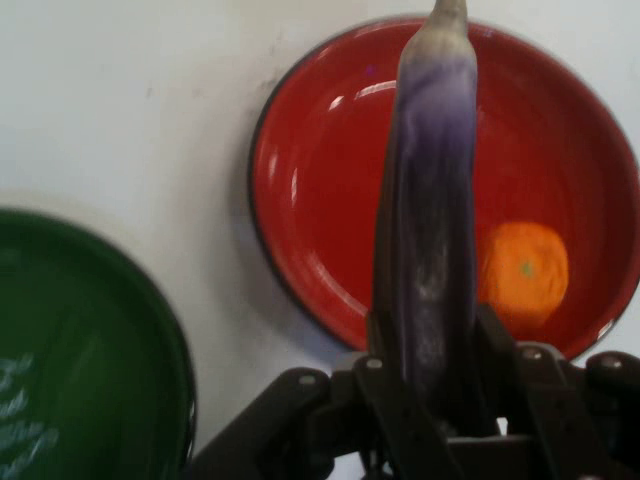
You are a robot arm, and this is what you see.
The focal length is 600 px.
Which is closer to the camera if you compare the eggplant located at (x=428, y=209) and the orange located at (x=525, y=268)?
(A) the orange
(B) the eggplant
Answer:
(B)
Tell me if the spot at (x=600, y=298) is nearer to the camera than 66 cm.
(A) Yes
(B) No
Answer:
(A)
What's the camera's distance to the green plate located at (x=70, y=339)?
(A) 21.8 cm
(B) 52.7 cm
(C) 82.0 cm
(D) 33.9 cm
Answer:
(D)
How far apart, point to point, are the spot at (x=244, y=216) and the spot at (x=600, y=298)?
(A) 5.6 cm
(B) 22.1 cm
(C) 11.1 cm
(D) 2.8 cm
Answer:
(B)
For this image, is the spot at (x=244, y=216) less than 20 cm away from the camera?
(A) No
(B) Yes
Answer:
(A)
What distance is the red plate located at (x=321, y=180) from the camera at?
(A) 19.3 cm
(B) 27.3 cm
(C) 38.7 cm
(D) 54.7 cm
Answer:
(C)
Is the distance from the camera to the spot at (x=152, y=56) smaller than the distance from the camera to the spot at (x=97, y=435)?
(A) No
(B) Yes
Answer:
(A)
